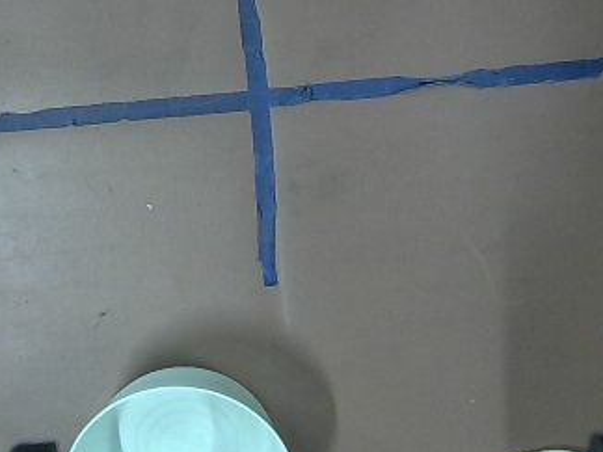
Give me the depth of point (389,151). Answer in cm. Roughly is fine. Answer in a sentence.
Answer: Measured from the camera, point (389,151) is 44 centimetres away.
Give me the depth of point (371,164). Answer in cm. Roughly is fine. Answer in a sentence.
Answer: Measured from the camera, point (371,164) is 44 centimetres away.
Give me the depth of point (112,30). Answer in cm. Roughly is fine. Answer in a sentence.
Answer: Measured from the camera, point (112,30) is 41 centimetres away.
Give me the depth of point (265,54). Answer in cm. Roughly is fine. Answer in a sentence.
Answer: Measured from the camera, point (265,54) is 42 centimetres away.
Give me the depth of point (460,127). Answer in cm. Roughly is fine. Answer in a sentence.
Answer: Measured from the camera, point (460,127) is 44 centimetres away.
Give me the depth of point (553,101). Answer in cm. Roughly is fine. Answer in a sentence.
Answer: Measured from the camera, point (553,101) is 44 centimetres away.
